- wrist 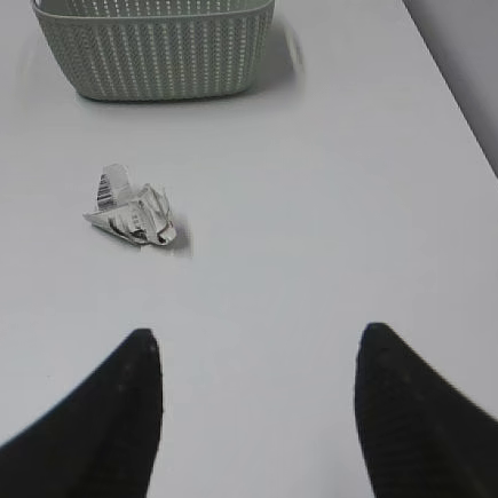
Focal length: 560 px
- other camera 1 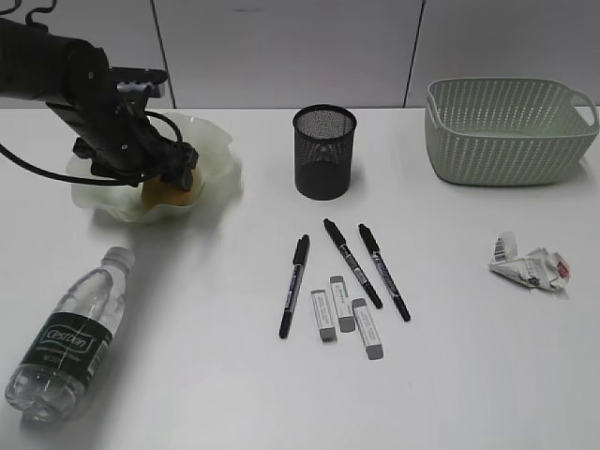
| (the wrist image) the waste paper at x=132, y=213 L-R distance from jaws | 0.092 metres left |
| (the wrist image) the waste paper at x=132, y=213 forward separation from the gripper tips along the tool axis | 0.297 metres |
